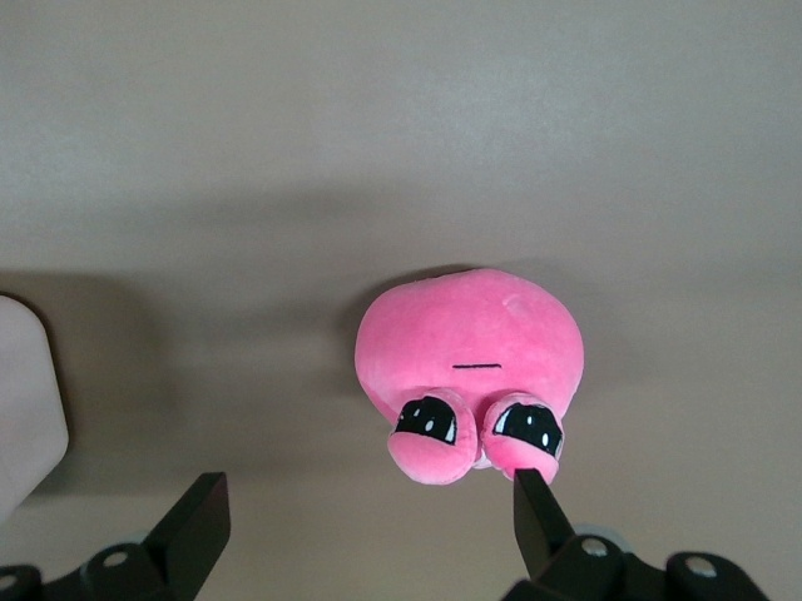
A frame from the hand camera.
Compute the up-down displacement of the toy at (469,356) from the gripper's pointing axis in the tool frame. Measure in cm.
Up: 0.1 cm.
Left or right of the gripper: the toy at (469,356)?
A: left
B: right
B: right
Is the toy at (469,356) beyond where the jaws end up after a 9.8 cm advance along their pointing direction?
A: No
B: Yes
B: Yes
